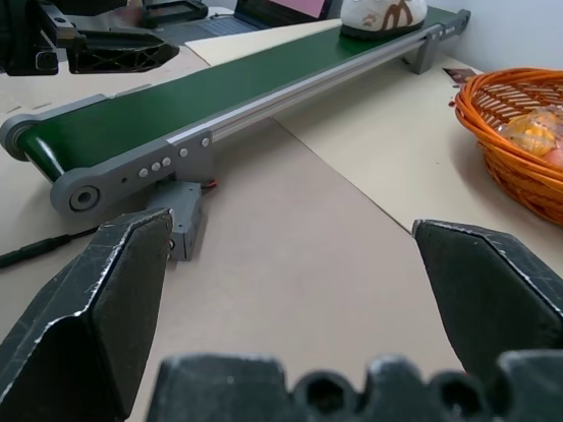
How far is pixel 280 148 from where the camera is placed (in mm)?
430

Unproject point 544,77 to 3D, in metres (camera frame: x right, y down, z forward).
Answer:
(0.313, -0.159, 0.479)

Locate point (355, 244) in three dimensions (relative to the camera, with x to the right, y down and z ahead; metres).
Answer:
(0.062, 0.028, 0.336)

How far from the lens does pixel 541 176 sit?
0.321m

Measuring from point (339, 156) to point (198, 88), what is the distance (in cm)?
16.3

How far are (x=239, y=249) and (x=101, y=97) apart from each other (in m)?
0.184

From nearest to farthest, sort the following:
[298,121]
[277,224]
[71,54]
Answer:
[71,54], [277,224], [298,121]

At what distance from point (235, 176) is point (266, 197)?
41mm

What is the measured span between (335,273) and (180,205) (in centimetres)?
12.9

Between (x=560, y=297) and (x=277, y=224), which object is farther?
(x=277, y=224)

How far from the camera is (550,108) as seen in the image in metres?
0.416

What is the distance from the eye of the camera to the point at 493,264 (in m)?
0.074

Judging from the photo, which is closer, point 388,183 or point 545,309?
point 545,309

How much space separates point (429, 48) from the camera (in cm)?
58.6

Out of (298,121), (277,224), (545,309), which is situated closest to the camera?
(545,309)

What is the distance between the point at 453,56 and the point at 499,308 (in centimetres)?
71.1

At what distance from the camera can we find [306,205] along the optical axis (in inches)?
14.44

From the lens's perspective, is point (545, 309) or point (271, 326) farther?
point (271, 326)

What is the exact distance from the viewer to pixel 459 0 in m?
0.638

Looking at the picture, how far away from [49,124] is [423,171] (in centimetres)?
35.3

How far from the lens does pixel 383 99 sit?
0.542 m

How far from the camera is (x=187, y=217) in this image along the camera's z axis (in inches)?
11.56

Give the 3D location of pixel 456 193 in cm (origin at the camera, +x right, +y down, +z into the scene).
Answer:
(17.3, -1.7, 40.0)
